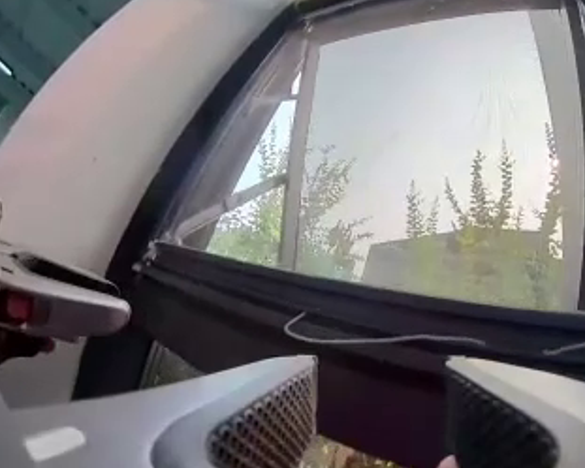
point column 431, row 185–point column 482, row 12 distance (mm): 439
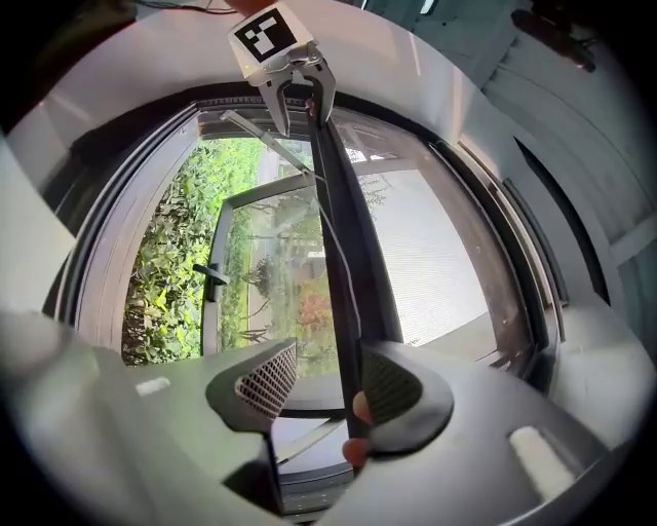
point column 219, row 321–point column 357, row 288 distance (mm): 472
